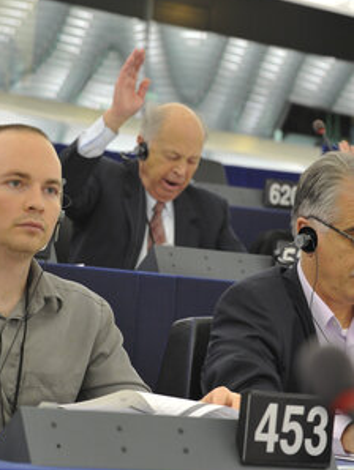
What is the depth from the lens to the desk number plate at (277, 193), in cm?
577.0
